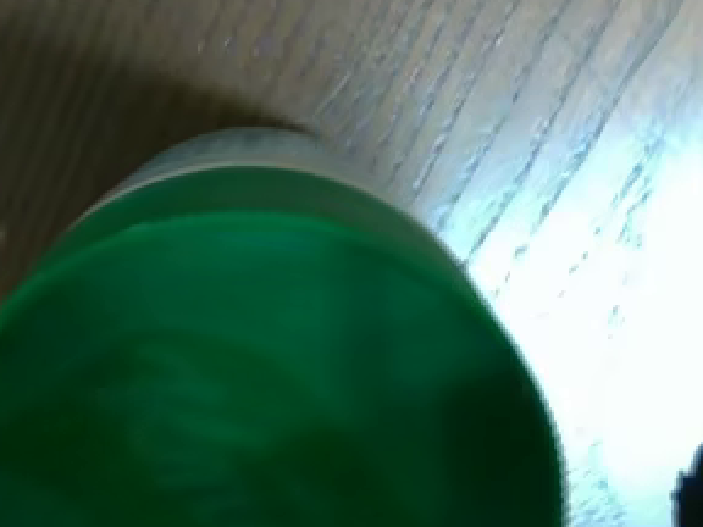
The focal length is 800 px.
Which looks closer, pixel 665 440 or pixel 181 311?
pixel 181 311

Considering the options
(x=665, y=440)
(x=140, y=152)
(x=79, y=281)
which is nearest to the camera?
(x=79, y=281)

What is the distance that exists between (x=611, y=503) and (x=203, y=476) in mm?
128

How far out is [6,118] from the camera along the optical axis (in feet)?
0.481

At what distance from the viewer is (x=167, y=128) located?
0.151 m

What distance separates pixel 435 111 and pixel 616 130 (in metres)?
0.037

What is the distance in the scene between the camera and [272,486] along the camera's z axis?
0.081m

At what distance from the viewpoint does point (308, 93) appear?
5.98 inches

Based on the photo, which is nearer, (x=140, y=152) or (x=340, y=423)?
(x=340, y=423)

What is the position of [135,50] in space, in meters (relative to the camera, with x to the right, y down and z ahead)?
(-0.041, -0.041, 0.146)

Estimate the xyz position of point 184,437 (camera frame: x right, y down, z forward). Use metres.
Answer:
(-0.017, 0.017, 0.079)

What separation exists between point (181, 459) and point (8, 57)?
0.327 feet

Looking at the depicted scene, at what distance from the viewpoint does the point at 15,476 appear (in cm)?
7.8

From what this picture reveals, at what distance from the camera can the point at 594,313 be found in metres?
0.169

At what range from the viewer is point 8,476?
0.255 feet

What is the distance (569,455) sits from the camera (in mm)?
177

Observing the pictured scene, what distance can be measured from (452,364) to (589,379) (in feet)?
0.336

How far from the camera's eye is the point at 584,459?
0.177m

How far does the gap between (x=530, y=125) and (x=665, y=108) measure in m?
0.028

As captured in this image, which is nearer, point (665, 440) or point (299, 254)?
point (299, 254)

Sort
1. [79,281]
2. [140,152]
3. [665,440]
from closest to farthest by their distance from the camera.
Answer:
[79,281] → [140,152] → [665,440]

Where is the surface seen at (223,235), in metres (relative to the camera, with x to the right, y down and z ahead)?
(-0.012, -0.003, 0.075)

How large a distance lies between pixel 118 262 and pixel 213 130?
0.081 m
